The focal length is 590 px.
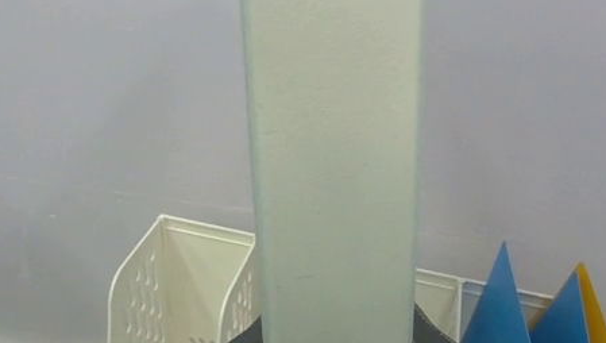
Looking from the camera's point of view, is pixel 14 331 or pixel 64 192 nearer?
pixel 64 192

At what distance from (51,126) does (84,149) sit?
33 millimetres

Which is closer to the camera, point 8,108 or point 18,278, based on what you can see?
point 8,108

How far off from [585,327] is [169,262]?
32.5 cm

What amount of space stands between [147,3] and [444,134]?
260 millimetres

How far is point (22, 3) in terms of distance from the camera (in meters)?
0.493

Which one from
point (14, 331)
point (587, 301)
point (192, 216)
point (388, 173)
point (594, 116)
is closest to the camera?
point (388, 173)

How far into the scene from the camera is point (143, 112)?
0.525 m

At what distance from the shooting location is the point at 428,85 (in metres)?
0.474

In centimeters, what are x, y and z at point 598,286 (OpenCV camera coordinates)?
(29.2, 11.3, 54.4)

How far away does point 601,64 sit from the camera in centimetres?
44.4

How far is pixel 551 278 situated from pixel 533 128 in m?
0.165

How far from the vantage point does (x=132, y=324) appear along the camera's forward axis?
45.0 cm

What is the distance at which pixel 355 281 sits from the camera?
3.07 inches

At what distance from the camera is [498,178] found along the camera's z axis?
505 millimetres

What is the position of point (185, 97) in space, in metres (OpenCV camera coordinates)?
(-0.098, -0.061, 0.513)

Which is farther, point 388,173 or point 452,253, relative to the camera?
point 452,253

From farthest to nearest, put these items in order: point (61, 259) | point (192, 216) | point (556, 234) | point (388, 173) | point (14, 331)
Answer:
point (14, 331) → point (61, 259) → point (192, 216) → point (556, 234) → point (388, 173)

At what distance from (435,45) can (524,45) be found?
68 millimetres

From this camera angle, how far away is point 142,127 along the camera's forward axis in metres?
0.532

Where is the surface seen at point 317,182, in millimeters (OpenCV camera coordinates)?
(2, 2, 73)

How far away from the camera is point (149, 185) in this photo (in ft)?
1.843

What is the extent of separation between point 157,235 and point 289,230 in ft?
1.357
